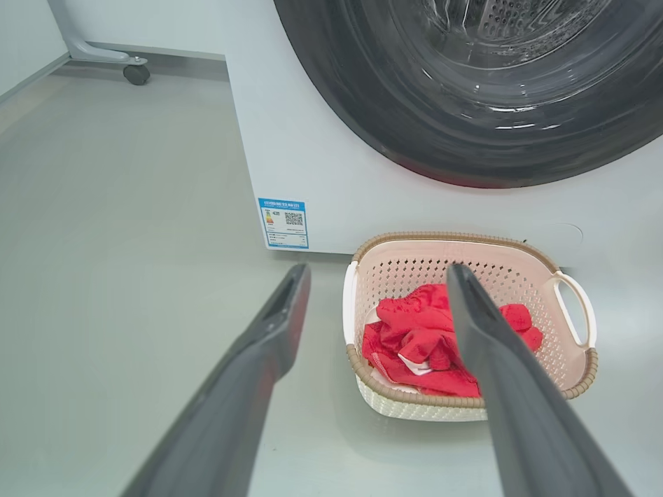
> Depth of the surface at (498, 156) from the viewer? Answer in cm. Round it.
41cm
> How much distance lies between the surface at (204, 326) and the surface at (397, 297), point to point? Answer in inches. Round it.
12in
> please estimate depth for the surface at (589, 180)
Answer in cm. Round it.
46cm
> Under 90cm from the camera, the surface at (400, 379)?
yes
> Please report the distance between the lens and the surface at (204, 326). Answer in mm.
540mm
